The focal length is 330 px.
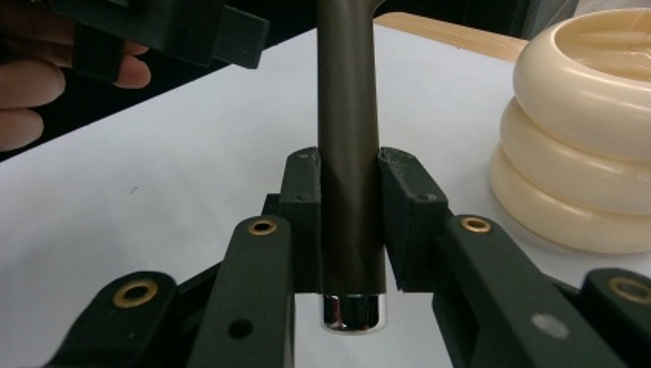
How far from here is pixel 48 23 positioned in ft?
0.465

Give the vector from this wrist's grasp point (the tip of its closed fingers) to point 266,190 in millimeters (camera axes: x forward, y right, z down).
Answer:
(142, -53, -1)

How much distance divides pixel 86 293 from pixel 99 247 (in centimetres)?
3.7

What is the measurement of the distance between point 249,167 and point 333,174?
19.4 centimetres

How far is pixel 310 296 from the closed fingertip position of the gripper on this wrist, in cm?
9.8

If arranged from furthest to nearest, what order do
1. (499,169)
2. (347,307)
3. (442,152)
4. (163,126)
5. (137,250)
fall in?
(163,126)
(442,152)
(137,250)
(499,169)
(347,307)

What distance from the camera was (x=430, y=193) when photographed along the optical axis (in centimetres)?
7.6

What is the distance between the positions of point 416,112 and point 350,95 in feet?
0.738

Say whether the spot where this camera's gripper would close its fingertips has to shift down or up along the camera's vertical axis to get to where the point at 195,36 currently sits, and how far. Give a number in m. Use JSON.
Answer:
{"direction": "up", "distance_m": 0.046}

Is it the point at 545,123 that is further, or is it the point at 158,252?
the point at 158,252

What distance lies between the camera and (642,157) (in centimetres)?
13.4

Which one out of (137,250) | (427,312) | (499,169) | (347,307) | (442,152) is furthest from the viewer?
(442,152)

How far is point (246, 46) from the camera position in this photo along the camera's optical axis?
0.158m

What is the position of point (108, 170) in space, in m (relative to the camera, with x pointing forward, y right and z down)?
(0.299, -0.195, -0.012)

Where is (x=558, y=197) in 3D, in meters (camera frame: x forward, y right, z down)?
(0.169, 0.119, 0.007)

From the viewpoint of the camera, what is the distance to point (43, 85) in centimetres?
14.3

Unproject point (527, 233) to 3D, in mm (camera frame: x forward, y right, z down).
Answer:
(198, 121, 30)

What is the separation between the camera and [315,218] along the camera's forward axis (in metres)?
0.076

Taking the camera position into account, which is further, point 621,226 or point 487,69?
point 487,69

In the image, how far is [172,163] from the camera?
295 millimetres

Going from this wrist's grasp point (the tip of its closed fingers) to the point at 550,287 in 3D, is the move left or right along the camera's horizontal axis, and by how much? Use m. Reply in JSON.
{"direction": "right", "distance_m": 0.028}

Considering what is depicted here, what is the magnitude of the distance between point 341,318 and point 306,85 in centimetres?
31.2

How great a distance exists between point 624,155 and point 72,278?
310 millimetres

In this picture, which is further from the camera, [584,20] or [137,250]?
[137,250]

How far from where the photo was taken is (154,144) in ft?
1.049

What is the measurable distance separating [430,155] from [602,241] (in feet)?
0.396

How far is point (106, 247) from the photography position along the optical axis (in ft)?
0.768
